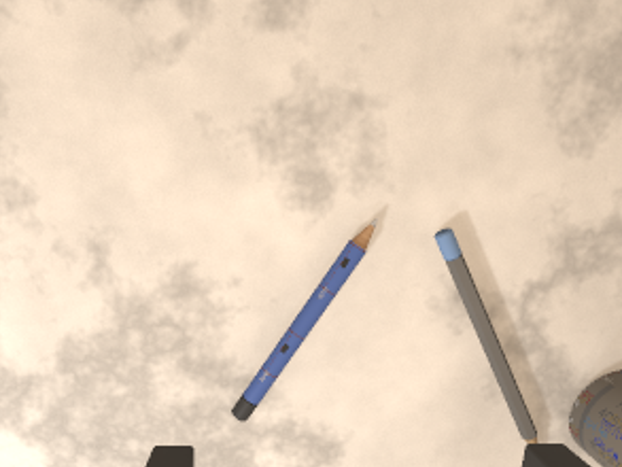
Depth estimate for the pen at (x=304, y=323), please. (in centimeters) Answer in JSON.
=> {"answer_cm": 24.5}
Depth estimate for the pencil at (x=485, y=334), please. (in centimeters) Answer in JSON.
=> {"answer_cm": 26.0}
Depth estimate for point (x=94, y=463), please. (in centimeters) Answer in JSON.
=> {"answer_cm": 25.2}
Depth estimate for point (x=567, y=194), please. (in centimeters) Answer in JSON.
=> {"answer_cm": 26.3}
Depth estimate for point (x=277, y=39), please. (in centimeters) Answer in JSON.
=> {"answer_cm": 23.5}
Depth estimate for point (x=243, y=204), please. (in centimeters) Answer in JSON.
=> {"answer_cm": 24.3}
